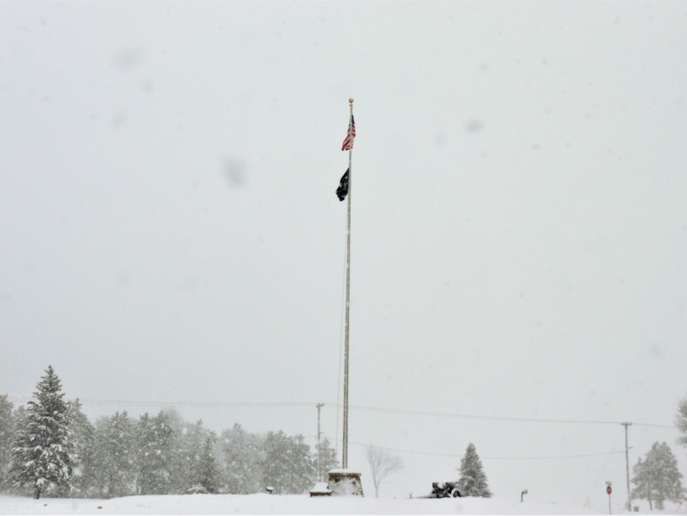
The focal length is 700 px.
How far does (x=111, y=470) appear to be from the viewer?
62730mm

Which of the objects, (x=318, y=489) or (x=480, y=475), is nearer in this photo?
(x=318, y=489)

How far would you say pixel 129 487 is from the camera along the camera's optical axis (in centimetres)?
6494

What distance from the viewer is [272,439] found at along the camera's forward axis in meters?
72.6

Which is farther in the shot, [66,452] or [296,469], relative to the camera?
[296,469]

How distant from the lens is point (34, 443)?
49672 millimetres

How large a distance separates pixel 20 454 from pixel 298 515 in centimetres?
4189

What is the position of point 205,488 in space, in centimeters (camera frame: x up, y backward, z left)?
(-1855, -5630, 1115)

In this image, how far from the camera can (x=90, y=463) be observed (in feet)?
207

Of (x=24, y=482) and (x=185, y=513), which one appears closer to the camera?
(x=185, y=513)

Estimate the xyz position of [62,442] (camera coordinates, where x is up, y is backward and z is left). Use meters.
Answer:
(-13.25, -50.05, 20.23)

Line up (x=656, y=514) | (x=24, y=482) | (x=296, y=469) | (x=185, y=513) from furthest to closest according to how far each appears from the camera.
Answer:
(x=296, y=469), (x=24, y=482), (x=656, y=514), (x=185, y=513)

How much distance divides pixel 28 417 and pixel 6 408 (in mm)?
18900

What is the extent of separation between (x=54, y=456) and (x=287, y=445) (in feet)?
90.7

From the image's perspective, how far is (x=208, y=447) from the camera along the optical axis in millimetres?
59570

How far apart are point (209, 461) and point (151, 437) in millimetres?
8042

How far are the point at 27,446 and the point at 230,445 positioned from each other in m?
32.5

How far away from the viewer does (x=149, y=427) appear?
208ft

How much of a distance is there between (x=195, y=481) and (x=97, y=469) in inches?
437

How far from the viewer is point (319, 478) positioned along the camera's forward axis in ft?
236

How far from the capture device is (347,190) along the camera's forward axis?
23428 mm

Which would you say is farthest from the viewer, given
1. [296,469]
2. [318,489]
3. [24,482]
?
[296,469]

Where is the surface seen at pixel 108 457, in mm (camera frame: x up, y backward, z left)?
(-17905, -62693, 21229)
